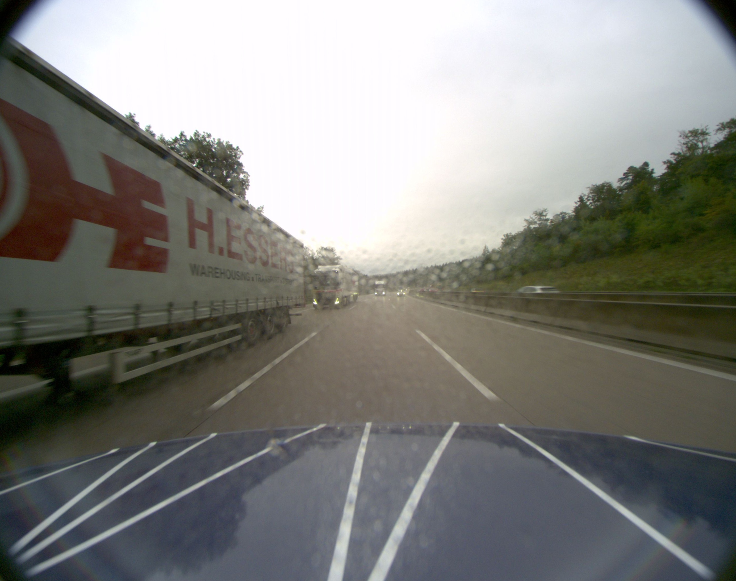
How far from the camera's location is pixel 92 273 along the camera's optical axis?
10.2 ft

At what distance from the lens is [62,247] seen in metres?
2.81

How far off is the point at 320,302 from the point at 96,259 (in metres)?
19.1

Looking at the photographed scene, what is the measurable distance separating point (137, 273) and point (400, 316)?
43.5 ft

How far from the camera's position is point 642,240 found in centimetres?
3561

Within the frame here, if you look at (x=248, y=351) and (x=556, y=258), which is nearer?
(x=248, y=351)

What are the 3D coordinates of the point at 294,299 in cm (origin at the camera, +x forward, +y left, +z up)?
(1106, 323, -27)

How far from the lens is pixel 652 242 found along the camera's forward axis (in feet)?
112

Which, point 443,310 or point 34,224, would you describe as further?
point 443,310

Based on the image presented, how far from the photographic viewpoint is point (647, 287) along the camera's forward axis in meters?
28.2

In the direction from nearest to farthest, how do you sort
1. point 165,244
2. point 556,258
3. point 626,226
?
point 165,244, point 626,226, point 556,258

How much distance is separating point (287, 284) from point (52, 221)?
24.7 feet

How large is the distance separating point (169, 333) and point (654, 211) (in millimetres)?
80134

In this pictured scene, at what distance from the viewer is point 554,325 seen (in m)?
9.52

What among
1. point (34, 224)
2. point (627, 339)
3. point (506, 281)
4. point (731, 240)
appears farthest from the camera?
point (506, 281)

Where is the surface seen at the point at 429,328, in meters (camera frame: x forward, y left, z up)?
(10.97, -2.53, -1.47)

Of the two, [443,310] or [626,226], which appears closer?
[443,310]

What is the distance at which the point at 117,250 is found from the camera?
11.2 ft

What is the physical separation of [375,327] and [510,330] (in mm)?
5336

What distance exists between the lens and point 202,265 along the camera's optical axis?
5142mm

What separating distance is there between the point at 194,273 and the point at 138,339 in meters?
1.61

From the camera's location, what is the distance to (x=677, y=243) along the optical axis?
3143cm

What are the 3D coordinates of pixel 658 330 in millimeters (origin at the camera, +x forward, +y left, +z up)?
(6172, -6905, -896)
